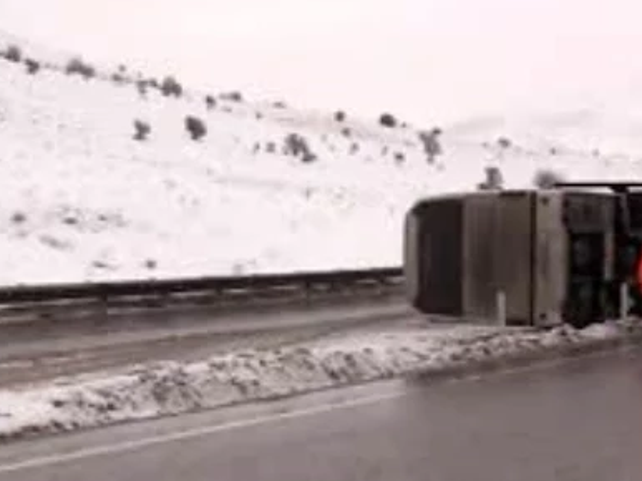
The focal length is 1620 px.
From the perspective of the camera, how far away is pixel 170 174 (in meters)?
47.8

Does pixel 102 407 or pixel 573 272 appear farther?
pixel 573 272

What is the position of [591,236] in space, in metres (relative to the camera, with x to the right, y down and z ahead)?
(4.22, -0.06, 25.38)

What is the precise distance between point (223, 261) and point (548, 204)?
1691 centimetres

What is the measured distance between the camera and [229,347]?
21049 mm

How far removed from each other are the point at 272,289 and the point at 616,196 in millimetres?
9469

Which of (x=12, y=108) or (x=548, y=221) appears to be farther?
(x=12, y=108)

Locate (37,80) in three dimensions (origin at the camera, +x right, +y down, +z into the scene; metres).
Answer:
(-9.94, -5.60, 56.99)

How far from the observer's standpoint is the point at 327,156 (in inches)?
2377

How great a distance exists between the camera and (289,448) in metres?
12.3

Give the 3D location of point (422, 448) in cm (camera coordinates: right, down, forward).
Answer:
(77, 159, 1238)

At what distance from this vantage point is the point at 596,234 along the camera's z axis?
25.5 meters

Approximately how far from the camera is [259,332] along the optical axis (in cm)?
2393

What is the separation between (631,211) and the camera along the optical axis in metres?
26.7

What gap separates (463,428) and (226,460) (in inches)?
107

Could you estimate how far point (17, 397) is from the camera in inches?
563

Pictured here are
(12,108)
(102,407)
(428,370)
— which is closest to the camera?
(102,407)

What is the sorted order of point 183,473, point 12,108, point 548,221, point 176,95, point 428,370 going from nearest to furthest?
point 183,473, point 428,370, point 548,221, point 12,108, point 176,95

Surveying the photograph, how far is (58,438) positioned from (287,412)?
259 centimetres

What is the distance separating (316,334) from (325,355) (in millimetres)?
5190

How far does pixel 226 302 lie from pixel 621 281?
8158 mm

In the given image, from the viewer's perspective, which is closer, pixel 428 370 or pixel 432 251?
pixel 428 370

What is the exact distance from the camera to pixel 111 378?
15.6m
